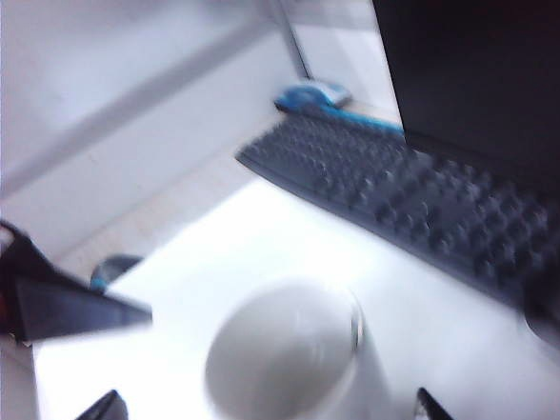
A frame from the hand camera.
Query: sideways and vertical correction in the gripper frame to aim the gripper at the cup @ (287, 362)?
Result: left 0.008 m, down 0.127 m
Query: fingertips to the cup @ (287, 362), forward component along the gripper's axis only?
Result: 0.120 m
